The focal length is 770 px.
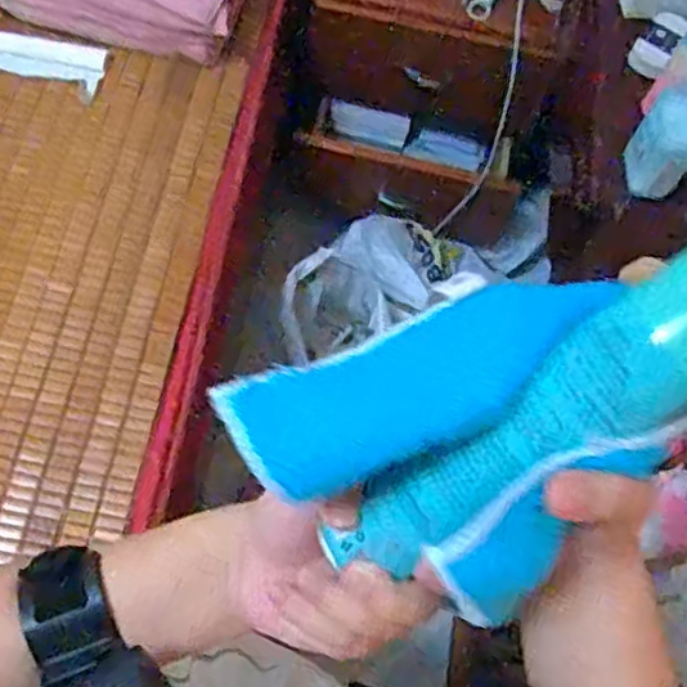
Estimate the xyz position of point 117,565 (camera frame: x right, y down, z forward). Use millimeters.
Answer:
(-99, 97, 334)

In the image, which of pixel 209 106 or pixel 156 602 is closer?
pixel 156 602

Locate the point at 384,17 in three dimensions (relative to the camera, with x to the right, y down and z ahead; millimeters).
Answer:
(72, -585, 1383)

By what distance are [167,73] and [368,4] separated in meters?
0.462

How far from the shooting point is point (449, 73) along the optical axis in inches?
56.55

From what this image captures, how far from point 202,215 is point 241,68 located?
0.248 m

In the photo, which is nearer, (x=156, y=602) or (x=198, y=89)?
(x=156, y=602)

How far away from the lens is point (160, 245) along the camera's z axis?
0.984 meters

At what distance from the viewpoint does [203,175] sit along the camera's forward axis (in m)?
1.027

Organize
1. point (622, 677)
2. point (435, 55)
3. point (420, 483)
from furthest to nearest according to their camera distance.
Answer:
1. point (435, 55)
2. point (622, 677)
3. point (420, 483)

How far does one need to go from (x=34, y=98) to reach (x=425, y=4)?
71.4 centimetres

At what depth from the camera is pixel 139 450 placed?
0.876m

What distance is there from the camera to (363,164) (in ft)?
4.858

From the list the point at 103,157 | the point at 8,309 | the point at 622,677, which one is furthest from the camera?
the point at 103,157

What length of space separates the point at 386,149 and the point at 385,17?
23.6 centimetres

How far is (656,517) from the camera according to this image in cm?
81.4

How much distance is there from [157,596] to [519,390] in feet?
0.606

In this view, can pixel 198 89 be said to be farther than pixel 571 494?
Yes

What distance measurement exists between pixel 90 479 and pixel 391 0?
988 mm

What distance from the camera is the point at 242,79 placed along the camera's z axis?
109.2 cm

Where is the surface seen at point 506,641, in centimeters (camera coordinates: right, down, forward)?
(7.1, 13.0, 33.5)

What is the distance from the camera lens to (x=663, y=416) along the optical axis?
250 millimetres

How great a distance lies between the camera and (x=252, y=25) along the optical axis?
1.127m
